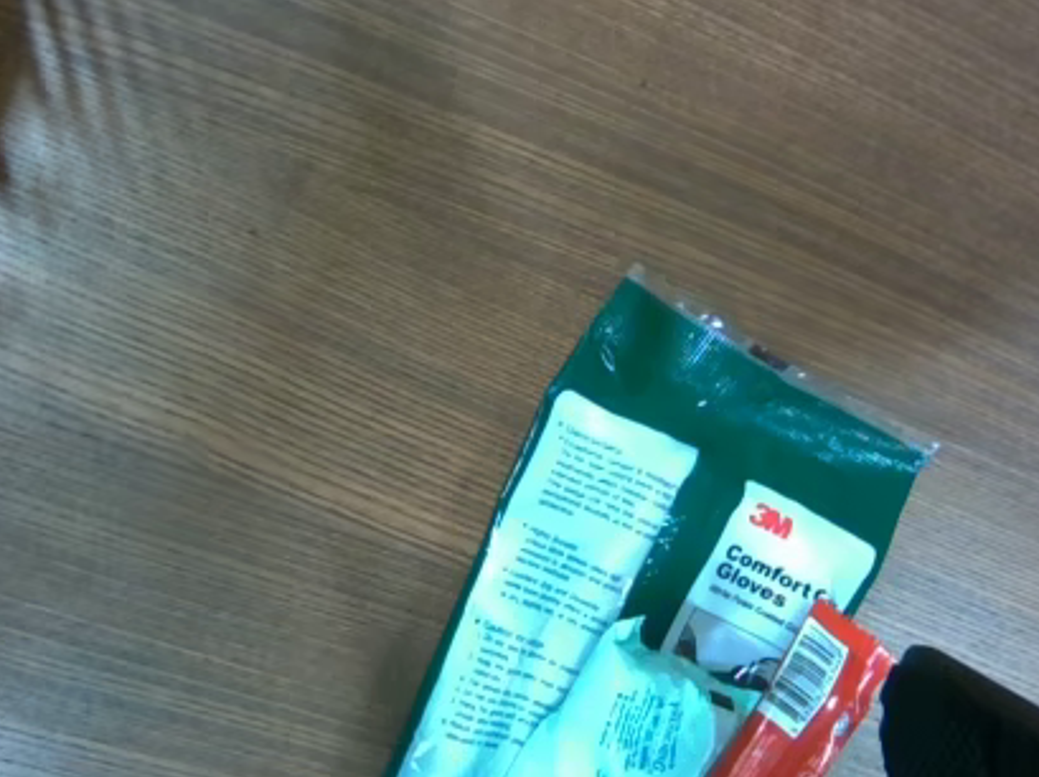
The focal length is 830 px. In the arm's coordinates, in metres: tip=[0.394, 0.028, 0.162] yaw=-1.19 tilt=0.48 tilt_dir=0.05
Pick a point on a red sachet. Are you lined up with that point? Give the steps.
Red sachet: pixel (788, 745)
Going straight down, the gripper lands at: (363, 510)
Error right in the picture ≈ 0.121 m
Error up in the picture ≈ -0.064 m
Picture right, in the arm's axes = (cos(yaw), sin(yaw)) = (cos(-1.19), sin(-1.19)) = (0.372, -0.928)
Picture up, in the arm's axes = (-sin(yaw), cos(yaw)) = (0.928, 0.372)
Move = error right · picture right + error up · picture up = 0.121 · (0.372, -0.928) + (-0.064) · (0.928, 0.372) = (-0.014, -0.136) m
New position = tip + move = (0.394, 0.028) + (-0.014, -0.136) = (0.380, -0.108) m
Distance to move = √((-0.014)² + (-0.136)²) = 0.137 m
Lined up (within 0.02 m)? 0.137 ≥ 0.02, so no
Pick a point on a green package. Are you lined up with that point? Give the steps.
Green package: pixel (710, 491)
Going straight down, the gripper lands at: (363, 510)
Error right in the picture ≈ 0.113 m
Error up in the picture ≈ 0.006 m
Picture right, in the arm's axes = (cos(yaw), sin(yaw)) = (cos(-1.19), sin(-1.19)) = (0.372, -0.928)
Picture up, in the arm's axes = (-sin(yaw), cos(yaw)) = (0.928, 0.372)
Move = error right · picture right + error up · picture up = 0.113 · (0.372, -0.928) + 0.006 · (0.928, 0.372) = (0.048, -0.103) m
New position = tip + move = (0.394, 0.028) + (0.048, -0.103) = (0.442, -0.075) m
Distance to move = √(0.048² + (-0.103)²) = 0.114 m
Lined up (within 0.02 m)? 0.114 ≥ 0.02, so no
